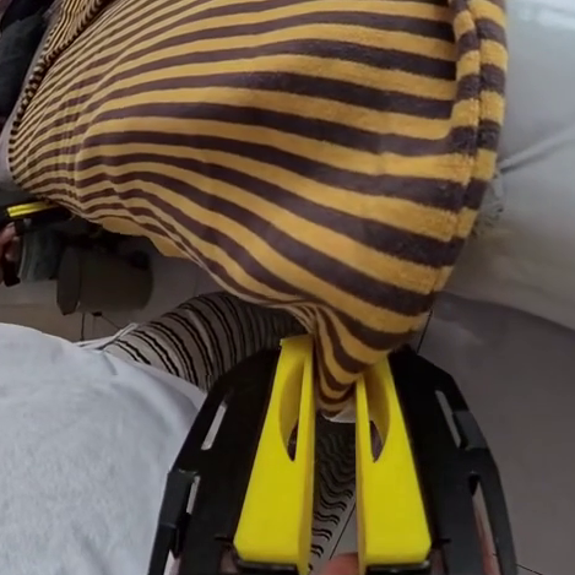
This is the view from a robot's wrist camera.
What's the distance from my viewpoint to pixel 87,265?

43.0 in or so.

I'm trying to tell which is farther from the camera, pixel 315,74 or pixel 38,281.

I think pixel 38,281.

I want to know how far pixel 202,465 is from the camera.

It's roughly 2.8 in from the lens.

Distance of pixel 573,261 from the lens?

That's 2.7 in.

I want to know how far pixel 443,52 is from the camera.

Looks like 2.8 in.

Report the point-to-point distance between pixel 443,52 and pixel 438,462.

About 3.9 in.

Range to pixel 438,462?

Somewhere near 2.5 in.

